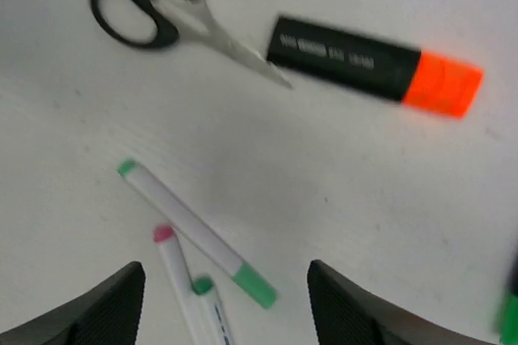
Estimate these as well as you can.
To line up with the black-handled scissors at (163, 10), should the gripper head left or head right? left
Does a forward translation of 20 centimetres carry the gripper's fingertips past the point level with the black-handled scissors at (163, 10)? yes
